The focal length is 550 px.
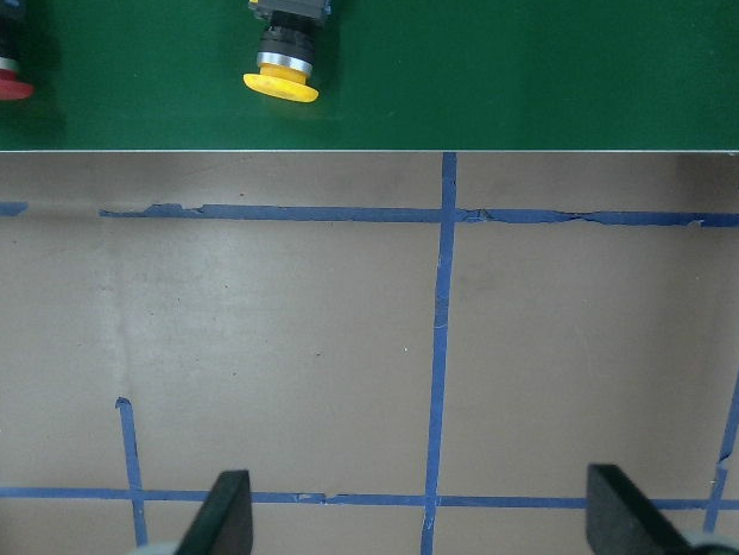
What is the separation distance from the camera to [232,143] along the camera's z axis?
1.024 feet

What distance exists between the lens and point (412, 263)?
0.403 meters

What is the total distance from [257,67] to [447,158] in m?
0.143

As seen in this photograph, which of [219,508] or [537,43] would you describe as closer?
[219,508]

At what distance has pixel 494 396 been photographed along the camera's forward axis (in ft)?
1.414

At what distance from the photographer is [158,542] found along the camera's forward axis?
1.550 ft

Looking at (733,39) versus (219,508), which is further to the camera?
(733,39)

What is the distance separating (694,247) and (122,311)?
42.3cm

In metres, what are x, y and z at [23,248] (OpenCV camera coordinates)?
(-0.253, -0.021, 0.404)

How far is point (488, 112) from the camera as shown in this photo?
1.004 feet

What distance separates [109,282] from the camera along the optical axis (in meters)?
0.410

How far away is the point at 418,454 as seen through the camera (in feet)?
1.462

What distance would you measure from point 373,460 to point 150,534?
8.03 inches

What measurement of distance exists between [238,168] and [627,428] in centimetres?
35.9

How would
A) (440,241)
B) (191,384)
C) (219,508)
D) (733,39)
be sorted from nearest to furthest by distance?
(219,508), (733,39), (440,241), (191,384)

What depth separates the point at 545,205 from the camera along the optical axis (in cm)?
39.0

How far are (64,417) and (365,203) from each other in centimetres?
29.5

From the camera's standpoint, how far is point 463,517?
18.15 inches

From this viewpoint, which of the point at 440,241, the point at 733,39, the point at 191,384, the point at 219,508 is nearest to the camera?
the point at 219,508

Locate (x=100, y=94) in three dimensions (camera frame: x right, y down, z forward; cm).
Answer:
(-14.9, -10.2, 30.8)

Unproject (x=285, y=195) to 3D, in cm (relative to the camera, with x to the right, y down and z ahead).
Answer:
(-5.9, -5.8, 39.1)

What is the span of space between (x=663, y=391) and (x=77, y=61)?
458mm

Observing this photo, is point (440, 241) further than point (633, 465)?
No
